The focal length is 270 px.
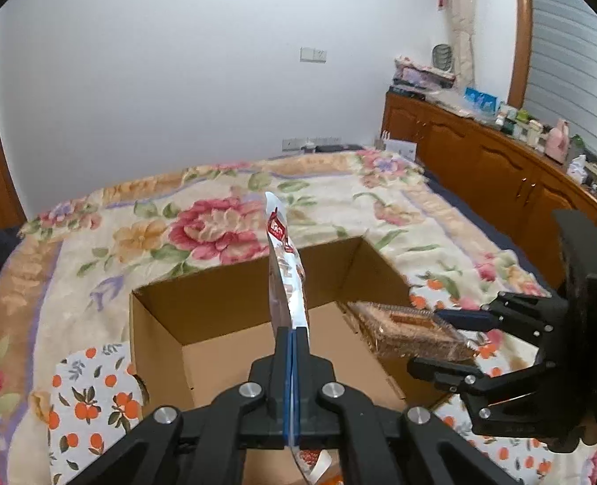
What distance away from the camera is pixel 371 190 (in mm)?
835

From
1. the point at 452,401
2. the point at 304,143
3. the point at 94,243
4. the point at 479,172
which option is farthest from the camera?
the point at 304,143

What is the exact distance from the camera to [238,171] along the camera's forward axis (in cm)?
82.9

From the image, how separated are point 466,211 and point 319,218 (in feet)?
1.815

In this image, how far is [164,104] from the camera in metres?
1.259

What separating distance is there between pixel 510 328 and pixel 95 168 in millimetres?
1839

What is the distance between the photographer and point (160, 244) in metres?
0.568

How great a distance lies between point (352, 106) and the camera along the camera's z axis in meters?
1.719

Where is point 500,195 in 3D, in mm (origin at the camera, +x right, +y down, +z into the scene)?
(1038, -266, 1109)

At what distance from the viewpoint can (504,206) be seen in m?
1.097

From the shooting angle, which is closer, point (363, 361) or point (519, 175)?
point (363, 361)

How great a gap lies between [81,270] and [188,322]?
370 mm

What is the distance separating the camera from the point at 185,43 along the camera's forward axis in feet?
3.586

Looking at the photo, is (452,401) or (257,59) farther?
(257,59)

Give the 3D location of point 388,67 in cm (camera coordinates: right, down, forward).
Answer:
(64.3, -127.2, 159.2)

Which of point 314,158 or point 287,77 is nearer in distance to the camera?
point 314,158

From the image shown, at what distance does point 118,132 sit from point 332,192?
1294mm

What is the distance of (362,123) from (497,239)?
4.676 ft

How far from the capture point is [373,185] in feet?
2.841

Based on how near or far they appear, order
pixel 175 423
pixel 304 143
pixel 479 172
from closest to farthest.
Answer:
pixel 175 423, pixel 479 172, pixel 304 143

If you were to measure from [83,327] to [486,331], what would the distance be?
576 mm

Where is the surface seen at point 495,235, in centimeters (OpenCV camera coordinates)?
(63.6, -3.7, 71.6)

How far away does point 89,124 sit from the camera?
43.12 inches
